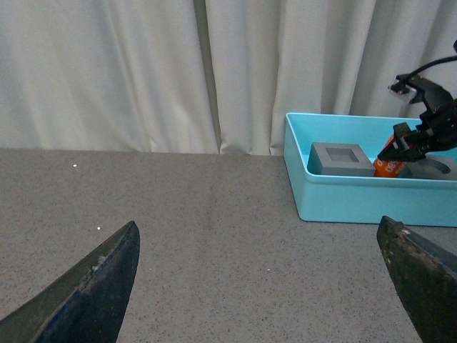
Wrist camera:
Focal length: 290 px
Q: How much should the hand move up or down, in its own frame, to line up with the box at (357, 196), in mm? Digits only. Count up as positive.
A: -184
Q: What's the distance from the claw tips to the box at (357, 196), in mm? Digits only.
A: 394
